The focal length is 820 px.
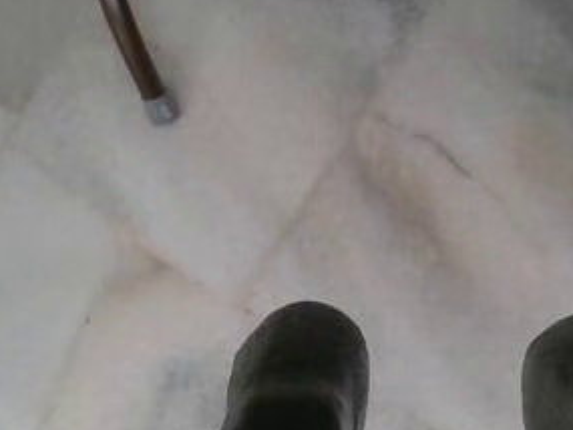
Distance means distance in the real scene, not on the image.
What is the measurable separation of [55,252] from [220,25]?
240mm

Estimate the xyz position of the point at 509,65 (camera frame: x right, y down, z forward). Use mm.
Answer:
(172, -115, 645)

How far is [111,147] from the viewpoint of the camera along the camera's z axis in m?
0.74

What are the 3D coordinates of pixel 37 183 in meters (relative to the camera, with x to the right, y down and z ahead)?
(-0.213, -0.024, 0.764)

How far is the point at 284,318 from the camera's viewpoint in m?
0.13

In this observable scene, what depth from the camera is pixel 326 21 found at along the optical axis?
0.70 metres

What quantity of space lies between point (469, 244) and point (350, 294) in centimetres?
10.2

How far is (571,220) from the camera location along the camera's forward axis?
61.8cm

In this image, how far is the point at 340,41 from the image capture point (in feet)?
2.27

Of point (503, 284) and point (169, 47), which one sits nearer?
point (503, 284)

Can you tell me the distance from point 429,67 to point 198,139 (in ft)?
0.65

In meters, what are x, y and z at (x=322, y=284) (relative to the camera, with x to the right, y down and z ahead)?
(0.030, 0.057, 0.673)

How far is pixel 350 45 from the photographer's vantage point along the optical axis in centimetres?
68.8

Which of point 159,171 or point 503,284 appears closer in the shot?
point 503,284

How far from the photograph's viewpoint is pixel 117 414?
0.72m

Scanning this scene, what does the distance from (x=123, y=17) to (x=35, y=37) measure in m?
0.15

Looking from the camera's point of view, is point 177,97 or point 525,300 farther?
point 177,97

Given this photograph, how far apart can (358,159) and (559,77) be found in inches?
6.58

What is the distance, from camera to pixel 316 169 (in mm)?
684

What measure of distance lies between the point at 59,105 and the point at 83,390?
0.25m

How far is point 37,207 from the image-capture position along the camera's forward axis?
0.76 m
